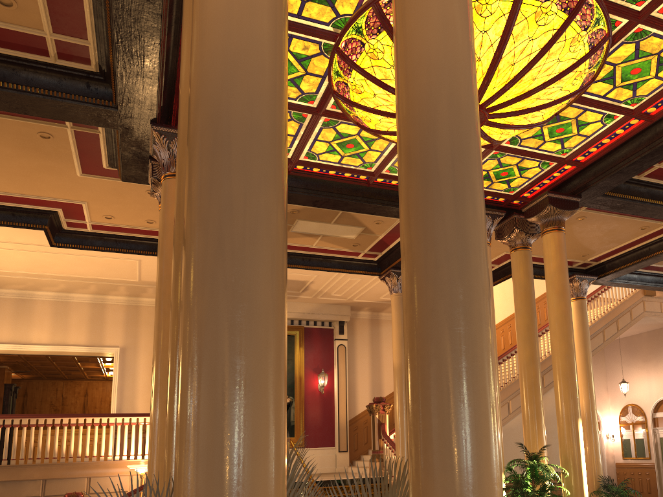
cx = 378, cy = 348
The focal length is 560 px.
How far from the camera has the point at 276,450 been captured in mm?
1770

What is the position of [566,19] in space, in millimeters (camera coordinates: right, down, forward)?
(1712, -3022, 5168)

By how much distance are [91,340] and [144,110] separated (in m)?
9.64

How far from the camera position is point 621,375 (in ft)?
65.7

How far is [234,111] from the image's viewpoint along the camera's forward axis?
1870mm

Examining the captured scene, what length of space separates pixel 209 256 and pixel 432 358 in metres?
0.86

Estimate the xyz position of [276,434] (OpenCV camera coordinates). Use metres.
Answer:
(-0.31, 0.27, 1.77)

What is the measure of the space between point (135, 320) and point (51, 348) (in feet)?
6.71

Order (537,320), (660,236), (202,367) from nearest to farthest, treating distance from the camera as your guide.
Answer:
(202,367)
(660,236)
(537,320)

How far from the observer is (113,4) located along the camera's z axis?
4759mm

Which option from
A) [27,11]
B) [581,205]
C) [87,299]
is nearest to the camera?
[27,11]

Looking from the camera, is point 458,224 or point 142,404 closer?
point 458,224

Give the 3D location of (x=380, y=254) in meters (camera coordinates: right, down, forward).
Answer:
(0.07, -1.99, 11.90)

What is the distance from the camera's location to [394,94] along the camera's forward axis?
581 centimetres

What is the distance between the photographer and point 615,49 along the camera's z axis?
596 centimetres

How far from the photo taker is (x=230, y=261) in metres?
1.78

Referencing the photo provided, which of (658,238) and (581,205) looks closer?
(581,205)

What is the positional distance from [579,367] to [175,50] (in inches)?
407

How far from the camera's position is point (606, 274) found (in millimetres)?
13097

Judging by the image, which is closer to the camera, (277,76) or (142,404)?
(277,76)

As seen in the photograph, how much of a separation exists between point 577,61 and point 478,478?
17.2 feet

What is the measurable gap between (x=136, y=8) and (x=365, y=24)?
2009 millimetres

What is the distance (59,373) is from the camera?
17.3 metres
